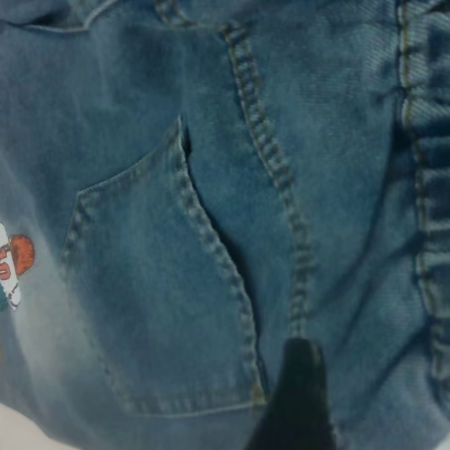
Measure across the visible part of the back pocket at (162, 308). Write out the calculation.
Real span ≈ 11.1 cm
Edges: (114, 177), (201, 412)
Span in pixels = √((201 - 114)² + (412 - 177)²) = 251 px
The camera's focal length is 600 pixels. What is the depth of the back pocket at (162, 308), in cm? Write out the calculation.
Distance from the camera = focal length × real span / span in pixels = 600 × 11.1 / 251 = 26.5 cm
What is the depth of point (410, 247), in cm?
15.9
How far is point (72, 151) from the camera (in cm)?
29.4
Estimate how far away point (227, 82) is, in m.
0.204
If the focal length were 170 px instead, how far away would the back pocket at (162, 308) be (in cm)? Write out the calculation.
Distance from the camera = focal length × real span / span in pixels = 170 × 11.1 / 251 = 7.5 cm
